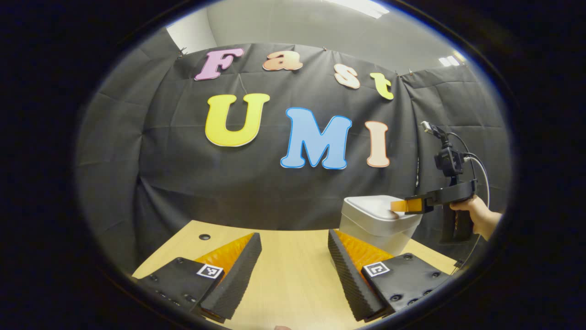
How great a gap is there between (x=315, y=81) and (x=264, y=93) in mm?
251

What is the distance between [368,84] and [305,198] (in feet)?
2.552

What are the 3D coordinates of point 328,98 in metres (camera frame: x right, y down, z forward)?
(0.166, -0.367, 0.593)

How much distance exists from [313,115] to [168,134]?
2.277ft

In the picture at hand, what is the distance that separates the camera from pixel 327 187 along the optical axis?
0.631 metres

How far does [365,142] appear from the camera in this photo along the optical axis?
24.65 inches

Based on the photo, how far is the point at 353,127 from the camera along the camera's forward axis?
1.991 ft

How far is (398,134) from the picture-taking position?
601mm

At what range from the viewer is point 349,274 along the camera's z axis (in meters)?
0.060

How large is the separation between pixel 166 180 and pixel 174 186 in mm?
60

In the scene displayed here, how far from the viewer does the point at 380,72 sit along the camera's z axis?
608mm

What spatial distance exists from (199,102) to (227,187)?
46.9cm

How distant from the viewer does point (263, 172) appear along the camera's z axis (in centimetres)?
58.7

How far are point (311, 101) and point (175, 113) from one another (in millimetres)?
667

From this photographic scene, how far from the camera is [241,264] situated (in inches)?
2.88

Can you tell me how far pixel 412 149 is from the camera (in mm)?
588

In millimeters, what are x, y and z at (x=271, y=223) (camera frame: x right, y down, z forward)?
(-95, 279, 610)

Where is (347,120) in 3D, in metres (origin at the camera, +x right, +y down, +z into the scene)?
(0.250, -0.247, 0.600)
